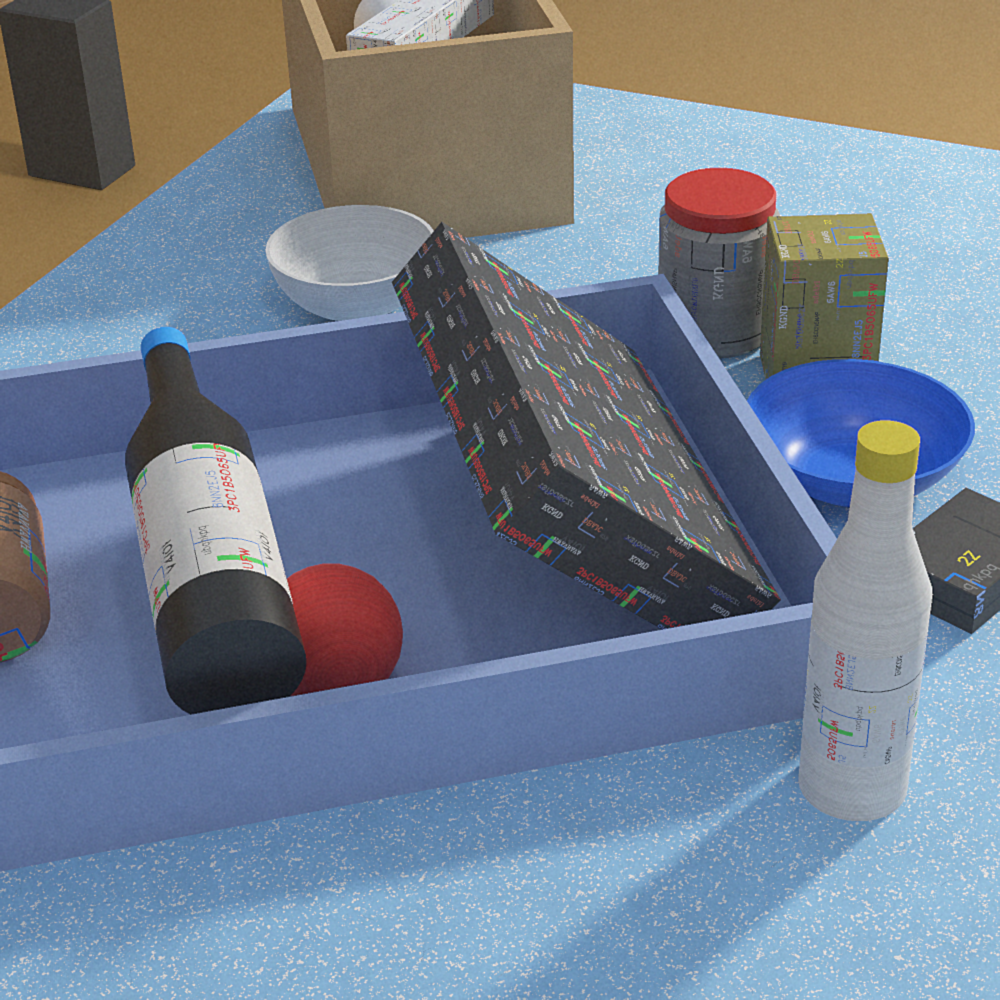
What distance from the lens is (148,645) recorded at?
3.922 ft

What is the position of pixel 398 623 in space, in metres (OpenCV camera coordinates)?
(-0.059, 0.071, 1.123)

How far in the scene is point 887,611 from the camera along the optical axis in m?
0.978

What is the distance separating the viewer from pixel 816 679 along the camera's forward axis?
1024 mm

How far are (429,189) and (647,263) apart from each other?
0.188m

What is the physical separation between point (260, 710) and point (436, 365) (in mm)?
276

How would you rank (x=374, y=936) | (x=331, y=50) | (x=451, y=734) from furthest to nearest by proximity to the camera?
(x=331, y=50) → (x=451, y=734) → (x=374, y=936)

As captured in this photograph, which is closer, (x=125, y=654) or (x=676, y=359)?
(x=125, y=654)

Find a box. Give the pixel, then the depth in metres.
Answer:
(574, 442), 1.108 metres

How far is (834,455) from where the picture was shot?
1.340 metres

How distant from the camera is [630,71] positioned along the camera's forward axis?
3.947 metres

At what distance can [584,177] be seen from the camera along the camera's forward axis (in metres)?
1.711

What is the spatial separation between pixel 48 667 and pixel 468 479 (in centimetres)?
31.6

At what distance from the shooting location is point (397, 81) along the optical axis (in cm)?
153.3

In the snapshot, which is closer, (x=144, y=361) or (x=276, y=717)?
(x=276, y=717)

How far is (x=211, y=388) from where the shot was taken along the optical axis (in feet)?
4.464

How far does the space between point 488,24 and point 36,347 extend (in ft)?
1.879

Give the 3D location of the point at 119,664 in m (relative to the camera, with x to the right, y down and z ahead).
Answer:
(-0.231, 0.100, 1.181)
